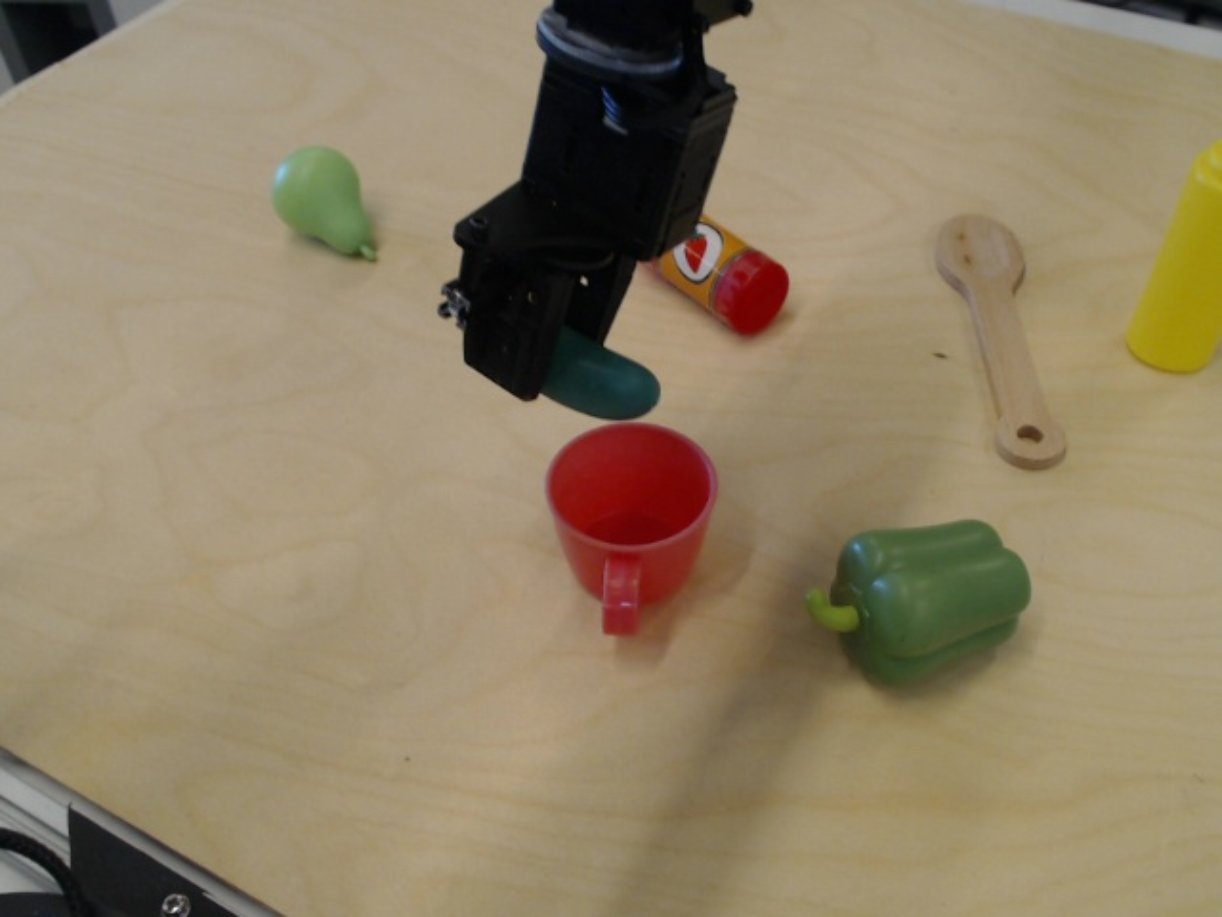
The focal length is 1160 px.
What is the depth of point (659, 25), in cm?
30.0
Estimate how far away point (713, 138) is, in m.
0.313
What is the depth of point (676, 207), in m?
0.317
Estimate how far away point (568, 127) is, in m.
0.314
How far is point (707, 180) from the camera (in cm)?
32.5
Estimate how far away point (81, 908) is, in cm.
25.5
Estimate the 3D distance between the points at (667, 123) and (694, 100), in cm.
0.9
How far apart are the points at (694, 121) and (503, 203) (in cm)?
5.8
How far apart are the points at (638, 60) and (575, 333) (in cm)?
10.9
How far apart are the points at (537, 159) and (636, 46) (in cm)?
4.5
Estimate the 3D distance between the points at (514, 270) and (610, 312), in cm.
5.5
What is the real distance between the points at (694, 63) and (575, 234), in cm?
5.5
